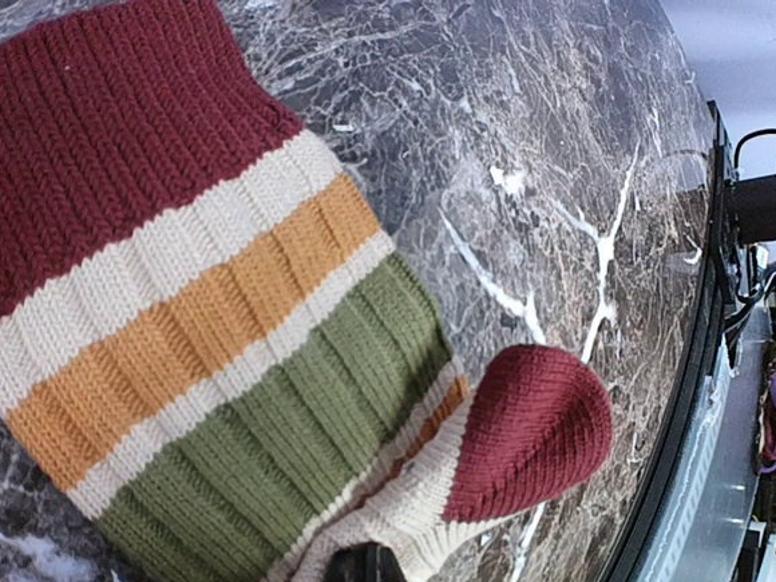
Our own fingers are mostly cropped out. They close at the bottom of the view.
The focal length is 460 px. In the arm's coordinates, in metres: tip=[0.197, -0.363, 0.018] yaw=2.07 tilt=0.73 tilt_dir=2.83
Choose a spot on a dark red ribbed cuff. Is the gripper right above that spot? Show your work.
Dark red ribbed cuff: pixel (105, 117)
Spot straight below the gripper: (336, 545)
Offset right in the picture ≈ -0.053 m
Offset up in the picture ≈ 0.087 m
Picture right, in the arm's axes = (cos(yaw), sin(yaw)) = (cos(2.07), sin(2.07)) = (-0.479, 0.878)
Picture up, in the arm's axes = (-sin(yaw), cos(yaw)) = (-0.878, -0.479)
Move = offset right × picture right + offset up × picture up = -0.053 × (-0.479, 0.878) + 0.087 × (-0.878, -0.479) = (-0.051, -0.088) m
Goal = tip + move = (0.197, -0.363) + (-0.051, -0.088) = (0.146, -0.451) m
Length of the move = √((-0.051)² + (-0.088)²) = 0.102 m
Lined up (within 0.02 m)? 0.102 ≥ 0.02, so no
